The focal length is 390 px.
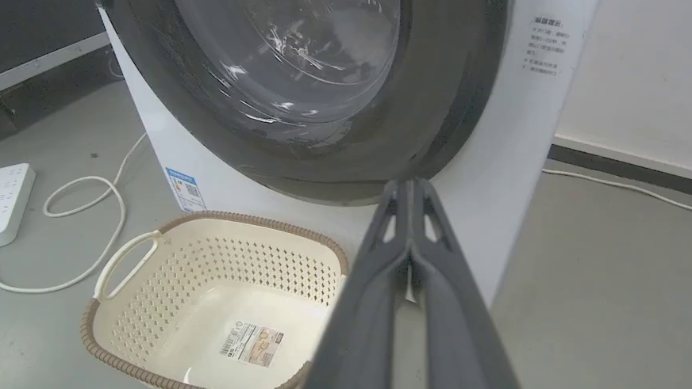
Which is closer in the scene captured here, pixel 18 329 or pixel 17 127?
pixel 18 329

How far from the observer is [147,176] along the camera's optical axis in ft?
3.137

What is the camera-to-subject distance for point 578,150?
2.832 ft

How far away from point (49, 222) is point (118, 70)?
25.64 inches

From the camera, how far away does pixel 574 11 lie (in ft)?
0.880

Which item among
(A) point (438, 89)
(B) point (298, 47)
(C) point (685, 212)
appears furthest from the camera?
(C) point (685, 212)

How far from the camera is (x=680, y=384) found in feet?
1.721

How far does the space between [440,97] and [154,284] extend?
19.99 inches

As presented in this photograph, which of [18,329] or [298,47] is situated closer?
[298,47]

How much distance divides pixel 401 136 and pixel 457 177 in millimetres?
86

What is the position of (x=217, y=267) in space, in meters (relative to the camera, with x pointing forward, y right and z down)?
(0.688, -0.213, 0.120)

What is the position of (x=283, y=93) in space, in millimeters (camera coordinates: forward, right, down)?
(523, -83, -136)

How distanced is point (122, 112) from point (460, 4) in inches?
45.91

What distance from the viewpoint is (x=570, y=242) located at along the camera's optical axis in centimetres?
73.6

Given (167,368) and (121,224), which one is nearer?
(167,368)

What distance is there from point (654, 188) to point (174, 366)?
1.020 m

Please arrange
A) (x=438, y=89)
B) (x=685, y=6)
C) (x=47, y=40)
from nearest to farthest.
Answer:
1. (x=438, y=89)
2. (x=685, y=6)
3. (x=47, y=40)

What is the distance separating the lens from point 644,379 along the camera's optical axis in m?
0.539

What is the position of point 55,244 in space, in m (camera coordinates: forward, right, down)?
(0.816, -0.557, 0.095)

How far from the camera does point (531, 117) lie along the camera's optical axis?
33.8cm

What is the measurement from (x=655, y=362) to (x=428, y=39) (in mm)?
621

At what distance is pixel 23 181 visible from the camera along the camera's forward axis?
0.928 meters

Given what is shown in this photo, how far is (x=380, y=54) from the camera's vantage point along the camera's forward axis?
427 mm
